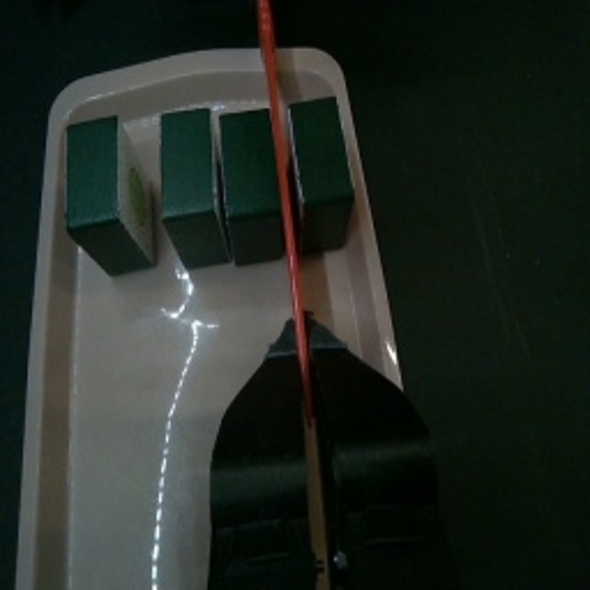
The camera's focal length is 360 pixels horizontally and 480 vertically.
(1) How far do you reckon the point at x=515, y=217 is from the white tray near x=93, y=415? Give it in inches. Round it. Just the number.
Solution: 8
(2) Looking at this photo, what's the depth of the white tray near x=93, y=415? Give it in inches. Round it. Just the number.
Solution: 6
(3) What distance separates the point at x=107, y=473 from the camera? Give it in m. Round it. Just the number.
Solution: 0.15
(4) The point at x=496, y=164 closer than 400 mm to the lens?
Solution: Yes.
